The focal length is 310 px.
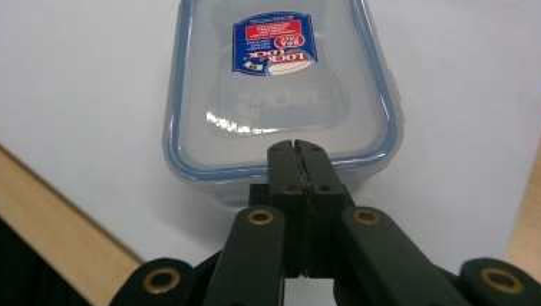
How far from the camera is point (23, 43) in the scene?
24.2 centimetres

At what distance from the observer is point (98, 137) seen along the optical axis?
19.4 cm

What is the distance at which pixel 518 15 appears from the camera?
20.2cm

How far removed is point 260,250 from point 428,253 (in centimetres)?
11.5

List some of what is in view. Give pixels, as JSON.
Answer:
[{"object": "container", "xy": [283, 78]}]

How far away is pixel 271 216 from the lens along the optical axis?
0.073 meters

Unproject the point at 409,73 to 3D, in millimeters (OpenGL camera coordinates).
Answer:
(85, 48, -189)

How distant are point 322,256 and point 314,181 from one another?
0.061ft

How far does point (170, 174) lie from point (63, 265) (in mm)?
71

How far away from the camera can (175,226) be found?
0.164 meters

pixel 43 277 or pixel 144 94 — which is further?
pixel 144 94

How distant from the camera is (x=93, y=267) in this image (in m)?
0.160

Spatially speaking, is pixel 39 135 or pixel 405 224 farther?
pixel 39 135

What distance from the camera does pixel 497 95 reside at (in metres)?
0.177

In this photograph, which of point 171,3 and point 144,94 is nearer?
point 144,94

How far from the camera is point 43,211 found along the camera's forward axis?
0.176 meters

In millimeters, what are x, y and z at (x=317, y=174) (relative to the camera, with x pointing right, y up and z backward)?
(13, -6, -86)
